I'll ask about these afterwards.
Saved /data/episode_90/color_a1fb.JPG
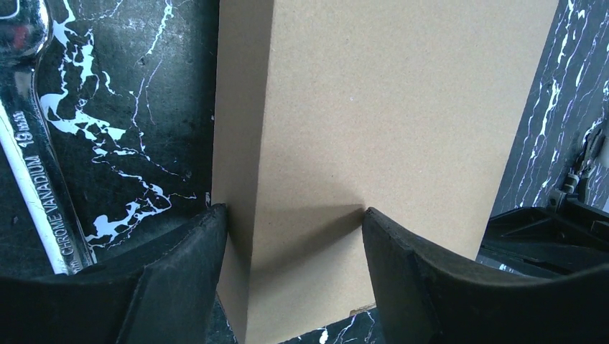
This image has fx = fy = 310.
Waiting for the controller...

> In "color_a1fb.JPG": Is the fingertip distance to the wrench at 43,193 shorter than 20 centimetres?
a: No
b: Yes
b
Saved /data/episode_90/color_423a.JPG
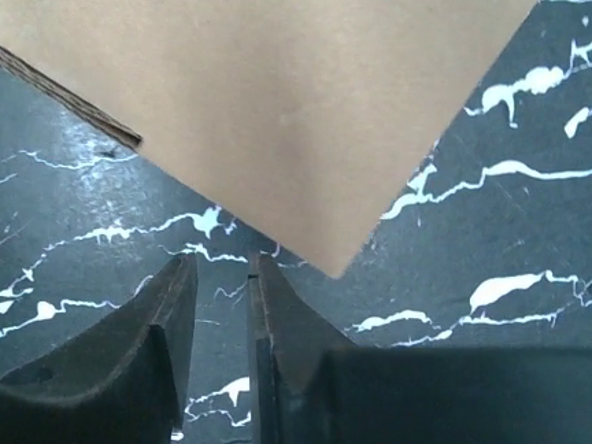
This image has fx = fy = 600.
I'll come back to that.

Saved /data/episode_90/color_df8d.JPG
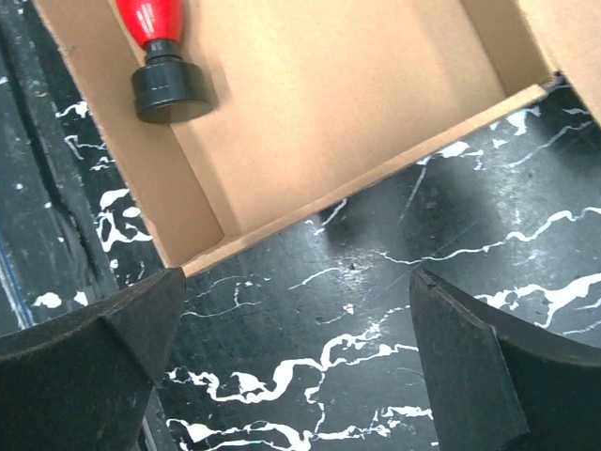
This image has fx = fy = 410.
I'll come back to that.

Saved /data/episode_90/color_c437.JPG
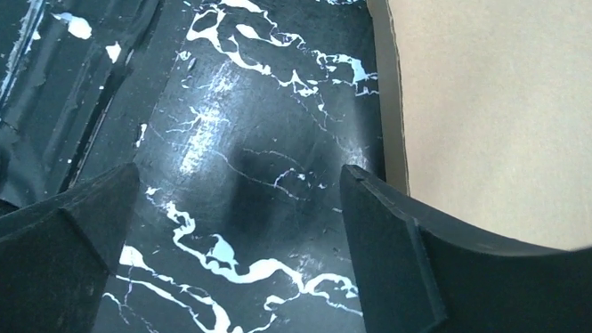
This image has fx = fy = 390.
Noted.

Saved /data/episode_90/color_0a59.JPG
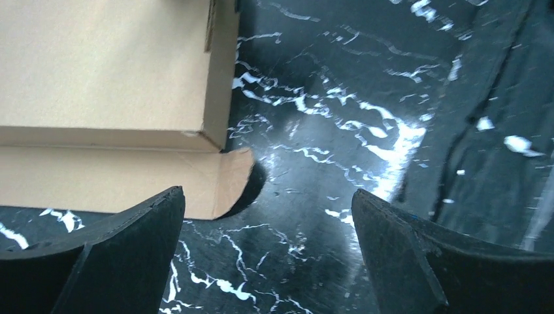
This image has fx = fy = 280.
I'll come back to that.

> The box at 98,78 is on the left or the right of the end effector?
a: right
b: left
b
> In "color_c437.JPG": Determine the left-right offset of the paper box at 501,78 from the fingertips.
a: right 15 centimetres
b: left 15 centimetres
a
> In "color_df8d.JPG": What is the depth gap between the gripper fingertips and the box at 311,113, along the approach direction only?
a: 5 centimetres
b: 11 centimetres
b
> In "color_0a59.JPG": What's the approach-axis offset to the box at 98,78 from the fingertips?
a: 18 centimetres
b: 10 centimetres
b
